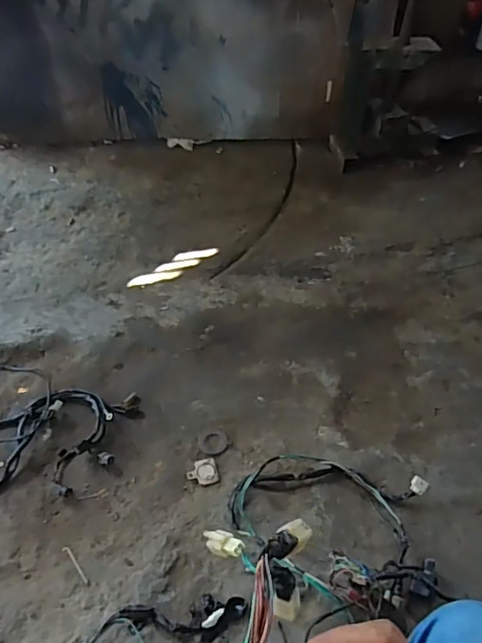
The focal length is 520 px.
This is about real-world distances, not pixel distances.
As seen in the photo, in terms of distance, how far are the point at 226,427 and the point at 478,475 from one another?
18.59 inches

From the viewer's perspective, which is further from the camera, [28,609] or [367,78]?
[367,78]

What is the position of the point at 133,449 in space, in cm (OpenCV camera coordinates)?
(-20.2, 24.1, 96.4)

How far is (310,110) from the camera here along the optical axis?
1723mm

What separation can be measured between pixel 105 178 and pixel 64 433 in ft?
2.91

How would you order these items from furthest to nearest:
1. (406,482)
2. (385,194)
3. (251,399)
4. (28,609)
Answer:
(385,194), (251,399), (406,482), (28,609)

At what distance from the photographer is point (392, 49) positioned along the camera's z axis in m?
1.48

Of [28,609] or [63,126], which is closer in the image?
[28,609]

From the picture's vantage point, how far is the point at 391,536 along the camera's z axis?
2.698ft

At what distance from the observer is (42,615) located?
29.94 inches

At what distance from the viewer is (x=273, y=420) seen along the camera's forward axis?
3.322 ft

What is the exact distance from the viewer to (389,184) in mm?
1617

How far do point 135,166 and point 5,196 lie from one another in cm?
38.5

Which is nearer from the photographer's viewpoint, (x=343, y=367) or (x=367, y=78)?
(x=343, y=367)

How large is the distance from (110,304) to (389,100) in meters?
1.03

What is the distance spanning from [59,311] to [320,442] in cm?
67.8

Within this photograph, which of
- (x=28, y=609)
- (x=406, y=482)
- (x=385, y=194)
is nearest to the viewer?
(x=28, y=609)

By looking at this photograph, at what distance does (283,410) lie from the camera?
102.8 centimetres

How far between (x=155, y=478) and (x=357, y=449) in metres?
0.38

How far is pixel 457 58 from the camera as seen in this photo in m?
1.91

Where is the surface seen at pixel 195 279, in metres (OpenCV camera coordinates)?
(-0.112, -0.104, 1.309)

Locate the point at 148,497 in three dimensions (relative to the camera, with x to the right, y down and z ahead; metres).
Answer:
(-0.163, 0.310, 0.896)

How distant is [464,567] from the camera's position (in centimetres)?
77.5
